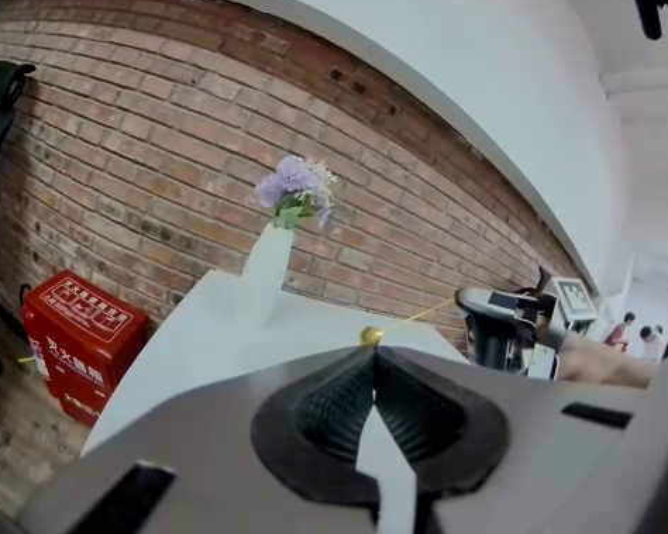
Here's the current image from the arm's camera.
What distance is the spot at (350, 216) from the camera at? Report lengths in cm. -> 61.2
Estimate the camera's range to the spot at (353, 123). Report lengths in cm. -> 52.0
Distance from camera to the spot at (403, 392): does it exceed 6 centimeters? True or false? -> True.
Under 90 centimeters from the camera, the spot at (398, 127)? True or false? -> True.
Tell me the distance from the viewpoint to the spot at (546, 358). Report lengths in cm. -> 16.5
